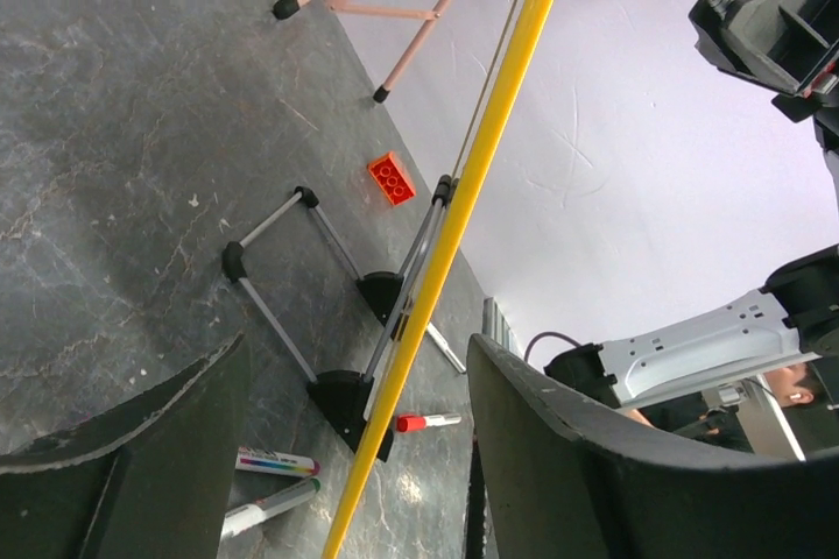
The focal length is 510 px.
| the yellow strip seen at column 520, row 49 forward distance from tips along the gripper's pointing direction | 1.6 in. |
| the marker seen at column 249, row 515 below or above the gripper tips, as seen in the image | Below. |
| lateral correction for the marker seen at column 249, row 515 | Left. |
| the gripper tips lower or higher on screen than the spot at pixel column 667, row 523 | Higher. |
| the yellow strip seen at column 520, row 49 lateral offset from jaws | Right 1.6 in. |
